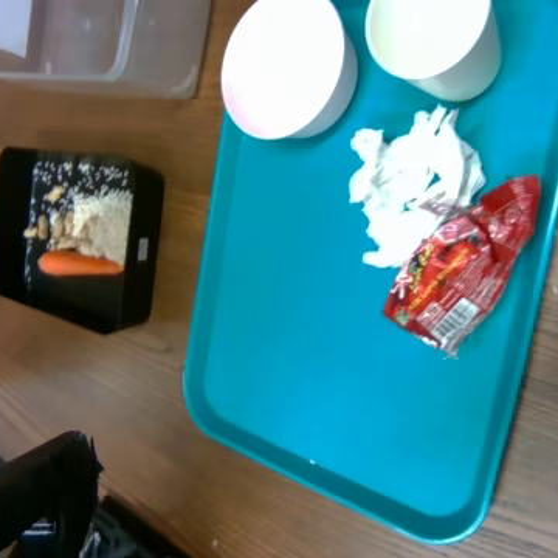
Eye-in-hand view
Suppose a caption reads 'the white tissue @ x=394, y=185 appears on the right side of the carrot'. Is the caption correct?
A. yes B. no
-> A
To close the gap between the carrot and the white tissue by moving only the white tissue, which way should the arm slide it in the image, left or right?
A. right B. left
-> B
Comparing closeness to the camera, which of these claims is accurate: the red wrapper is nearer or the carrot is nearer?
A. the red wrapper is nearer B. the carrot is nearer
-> A
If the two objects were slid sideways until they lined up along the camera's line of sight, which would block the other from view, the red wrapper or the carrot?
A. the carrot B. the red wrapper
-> B
